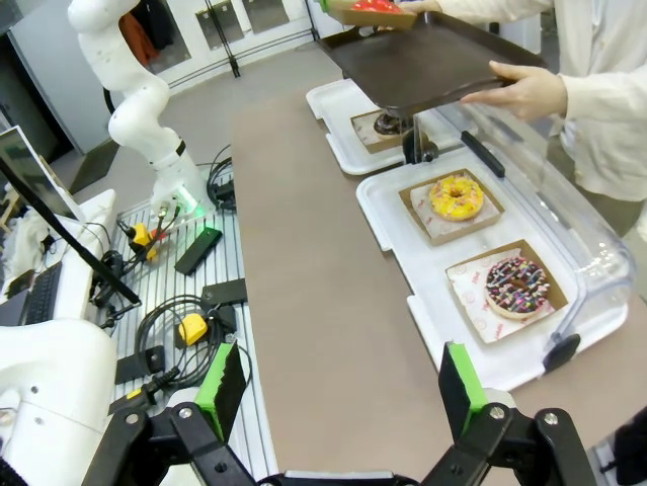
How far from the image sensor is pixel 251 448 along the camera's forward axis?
1.892 feet

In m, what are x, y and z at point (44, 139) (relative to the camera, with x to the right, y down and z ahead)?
(-3.596, -1.361, 3.621)

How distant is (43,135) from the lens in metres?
3.601

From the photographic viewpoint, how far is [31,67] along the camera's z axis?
8.858 feet

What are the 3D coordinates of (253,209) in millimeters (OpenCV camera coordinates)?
(-148, -72, 770)

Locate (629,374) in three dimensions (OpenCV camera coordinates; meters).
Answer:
(0.427, 0.180, 0.358)

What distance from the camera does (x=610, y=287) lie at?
11.68 inches

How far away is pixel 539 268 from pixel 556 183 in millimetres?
149

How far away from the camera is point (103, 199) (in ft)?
3.768

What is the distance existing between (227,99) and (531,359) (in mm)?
3419

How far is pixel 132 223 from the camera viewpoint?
1.111 meters

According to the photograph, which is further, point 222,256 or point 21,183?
point 222,256

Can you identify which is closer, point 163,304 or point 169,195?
point 163,304

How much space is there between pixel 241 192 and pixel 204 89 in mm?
3442

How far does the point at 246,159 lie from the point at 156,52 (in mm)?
3515

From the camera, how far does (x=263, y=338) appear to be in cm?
55.9

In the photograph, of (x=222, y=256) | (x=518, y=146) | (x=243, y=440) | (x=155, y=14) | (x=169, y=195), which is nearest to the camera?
(x=518, y=146)

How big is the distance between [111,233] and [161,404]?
0.695 meters

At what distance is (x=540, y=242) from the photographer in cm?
53.1

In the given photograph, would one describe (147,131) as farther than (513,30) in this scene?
No

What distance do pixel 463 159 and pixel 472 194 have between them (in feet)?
0.421

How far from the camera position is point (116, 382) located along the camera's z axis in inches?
28.37

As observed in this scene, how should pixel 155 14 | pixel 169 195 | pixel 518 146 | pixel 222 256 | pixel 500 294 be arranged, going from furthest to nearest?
pixel 155 14 → pixel 169 195 → pixel 222 256 → pixel 500 294 → pixel 518 146
